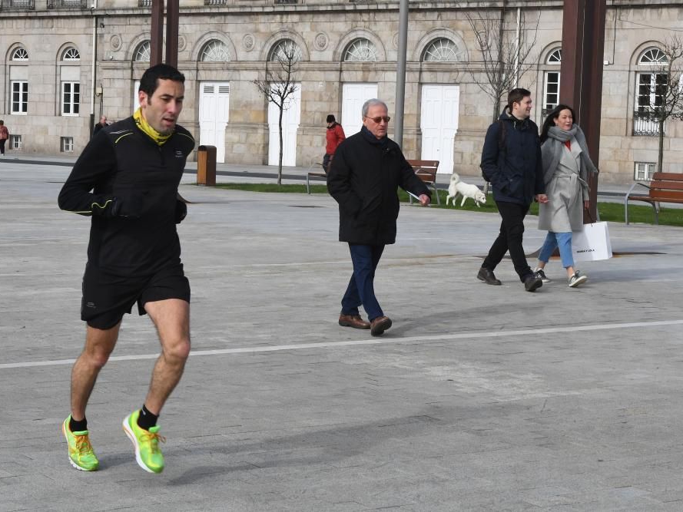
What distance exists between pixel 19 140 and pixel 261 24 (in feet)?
44.8

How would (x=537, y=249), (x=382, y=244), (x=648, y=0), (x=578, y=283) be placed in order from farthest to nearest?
1. (x=648, y=0)
2. (x=537, y=249)
3. (x=578, y=283)
4. (x=382, y=244)

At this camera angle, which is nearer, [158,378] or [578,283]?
[158,378]

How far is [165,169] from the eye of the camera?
221 inches

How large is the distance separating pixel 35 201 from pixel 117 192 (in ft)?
56.6

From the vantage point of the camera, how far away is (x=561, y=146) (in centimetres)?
1239

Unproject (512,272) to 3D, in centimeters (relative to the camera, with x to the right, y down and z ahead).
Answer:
(171, 16, 1347)

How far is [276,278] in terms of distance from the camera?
12.2 m

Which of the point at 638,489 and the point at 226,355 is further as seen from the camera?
the point at 226,355

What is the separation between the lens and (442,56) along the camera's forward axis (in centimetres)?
4372

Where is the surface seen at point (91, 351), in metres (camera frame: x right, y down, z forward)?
(-1.04, 0.40, 5.59)

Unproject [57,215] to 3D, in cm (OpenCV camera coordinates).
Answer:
(-403, -58, 1909)

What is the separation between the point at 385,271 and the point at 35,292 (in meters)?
3.66

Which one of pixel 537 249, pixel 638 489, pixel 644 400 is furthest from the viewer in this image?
pixel 537 249

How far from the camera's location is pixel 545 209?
40.8 ft

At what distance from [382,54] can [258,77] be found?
16.8 ft

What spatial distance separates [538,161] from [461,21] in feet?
104

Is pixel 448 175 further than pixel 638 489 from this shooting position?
Yes

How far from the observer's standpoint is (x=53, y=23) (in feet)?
176

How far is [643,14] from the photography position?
130ft

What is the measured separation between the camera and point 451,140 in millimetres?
43936

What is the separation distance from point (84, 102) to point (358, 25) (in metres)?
13.3

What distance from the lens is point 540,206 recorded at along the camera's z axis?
12351mm
